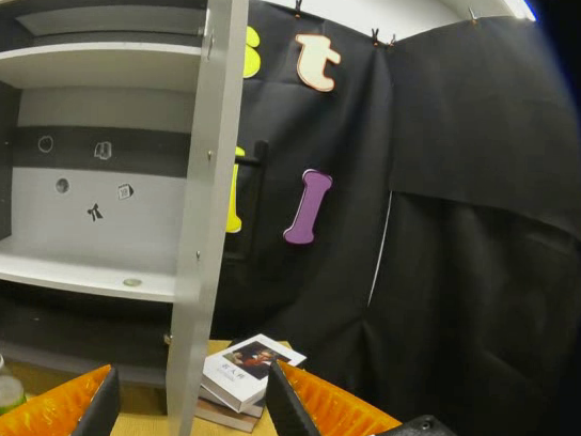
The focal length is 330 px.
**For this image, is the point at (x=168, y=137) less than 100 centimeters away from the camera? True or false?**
True

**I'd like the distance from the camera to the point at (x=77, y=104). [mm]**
That's 580 millimeters.

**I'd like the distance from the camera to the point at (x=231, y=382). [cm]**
Roughly 55.3 centimeters.

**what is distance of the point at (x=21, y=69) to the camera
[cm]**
About 39.4 centimeters.

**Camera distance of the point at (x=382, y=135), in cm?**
It's 125.0 centimeters away.

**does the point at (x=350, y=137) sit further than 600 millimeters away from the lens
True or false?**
True

